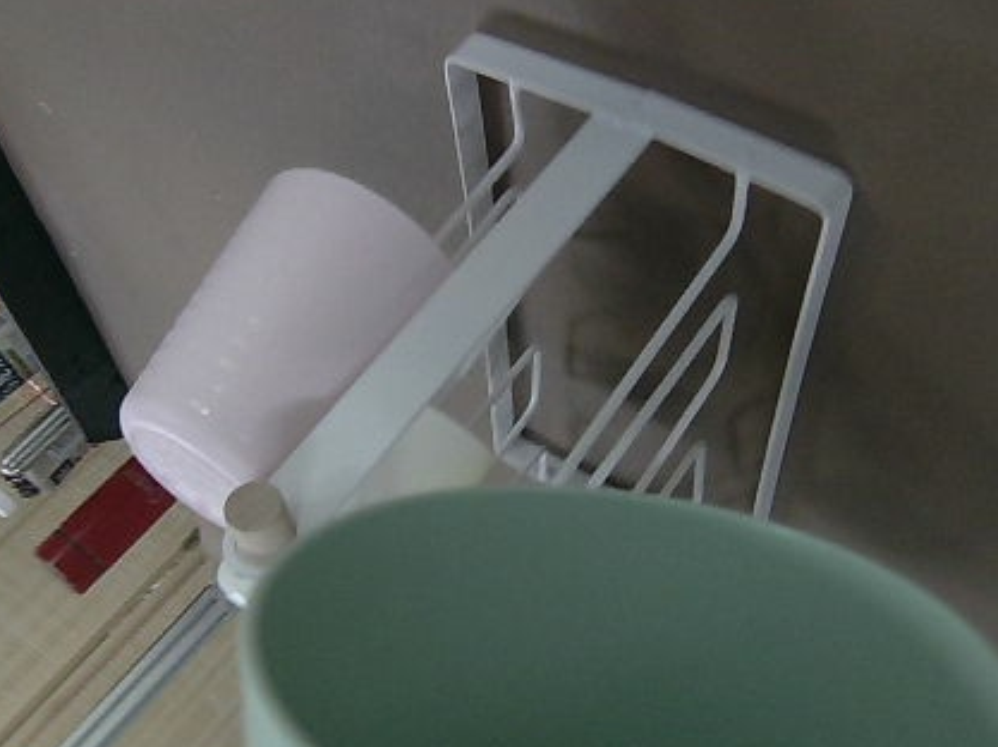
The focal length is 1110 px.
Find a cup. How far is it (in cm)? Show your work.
Position in the image: (321, 271)
Edges: (148, 469), (382, 200)
Apparent size = sqrt((382 - 148)^2 + (469 - 200)^2) = 357 px
Real size: about 10.7 cm
Distance = focal length * real size / apparent size = 1110 * 10.7 / 357 = 33.3 cm
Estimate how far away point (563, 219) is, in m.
0.313
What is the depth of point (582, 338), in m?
0.446
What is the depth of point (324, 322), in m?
0.304
